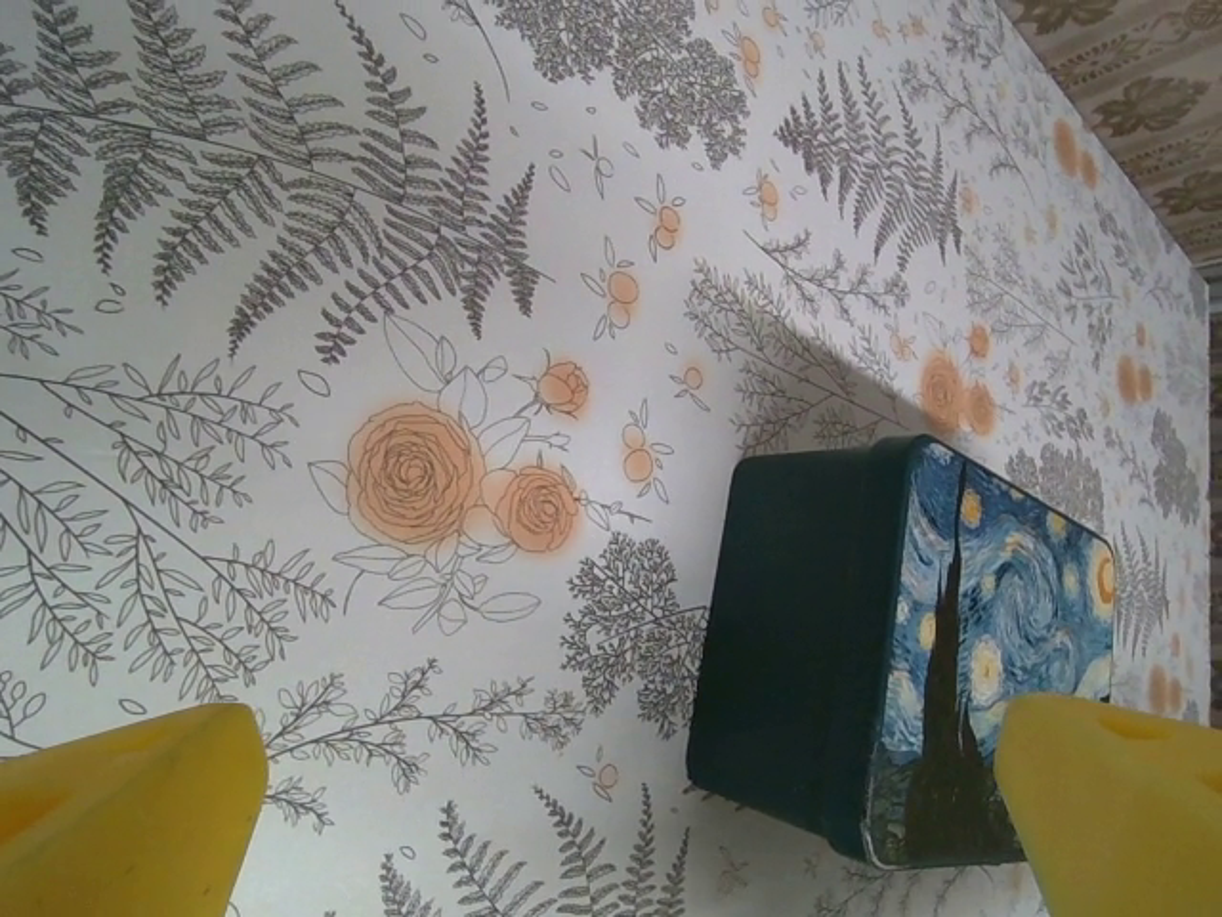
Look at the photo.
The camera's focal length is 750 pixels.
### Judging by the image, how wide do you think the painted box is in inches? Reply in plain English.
From the image, the width of the painted box is estimated at 4.9 inches.

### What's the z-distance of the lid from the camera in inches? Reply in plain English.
The z-distance from the camera to the lid is 10.2 inches.

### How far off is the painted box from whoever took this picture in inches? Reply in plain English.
In this image, the depth of the painted box is roughly 8.6 inches.

